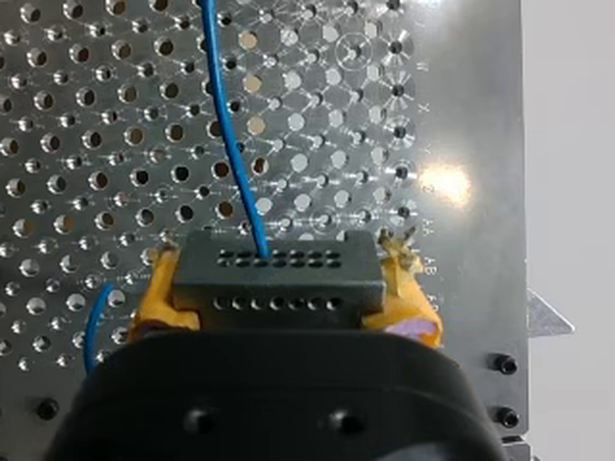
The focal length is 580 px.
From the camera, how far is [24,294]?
29.6 centimetres

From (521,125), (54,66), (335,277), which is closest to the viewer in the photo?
(335,277)

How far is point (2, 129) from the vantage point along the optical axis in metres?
0.285

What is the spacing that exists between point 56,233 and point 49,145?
0.148ft

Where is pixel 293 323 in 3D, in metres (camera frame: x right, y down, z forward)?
(-0.003, 0.020, 0.123)

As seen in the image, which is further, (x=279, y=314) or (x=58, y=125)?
(x=58, y=125)

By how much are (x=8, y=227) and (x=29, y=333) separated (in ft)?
0.186

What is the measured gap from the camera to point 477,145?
305 millimetres

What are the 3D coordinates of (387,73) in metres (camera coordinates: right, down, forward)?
(0.040, -0.079, 0.296)

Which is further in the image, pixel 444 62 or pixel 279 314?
pixel 444 62

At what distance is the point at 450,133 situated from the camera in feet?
0.994

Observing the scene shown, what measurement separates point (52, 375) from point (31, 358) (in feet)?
0.047

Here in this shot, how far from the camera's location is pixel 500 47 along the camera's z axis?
0.981 feet

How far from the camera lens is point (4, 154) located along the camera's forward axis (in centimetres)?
28.6

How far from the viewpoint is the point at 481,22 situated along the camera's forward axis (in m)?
0.297

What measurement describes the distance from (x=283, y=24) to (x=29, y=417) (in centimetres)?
24.6

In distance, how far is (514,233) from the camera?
0.312 meters

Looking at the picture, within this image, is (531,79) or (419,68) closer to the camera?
(419,68)

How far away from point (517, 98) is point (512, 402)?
16.4 centimetres

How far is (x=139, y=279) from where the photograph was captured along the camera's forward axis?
30.0cm

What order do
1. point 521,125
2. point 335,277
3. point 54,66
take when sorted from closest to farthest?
point 335,277, point 54,66, point 521,125

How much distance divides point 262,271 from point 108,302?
20.6 cm

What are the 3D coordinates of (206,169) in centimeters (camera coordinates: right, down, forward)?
(-5.2, -3.1, 29.5)
